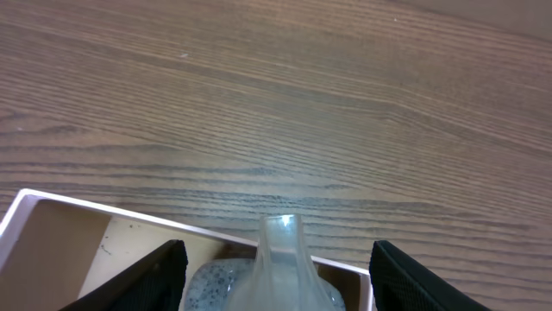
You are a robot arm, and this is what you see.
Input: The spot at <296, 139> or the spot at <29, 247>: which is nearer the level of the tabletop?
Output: The spot at <296, 139>.
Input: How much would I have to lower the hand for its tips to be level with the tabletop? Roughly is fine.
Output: 6 in.
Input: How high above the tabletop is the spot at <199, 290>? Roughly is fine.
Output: 4 in.
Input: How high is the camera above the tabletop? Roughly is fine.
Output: 10 in.
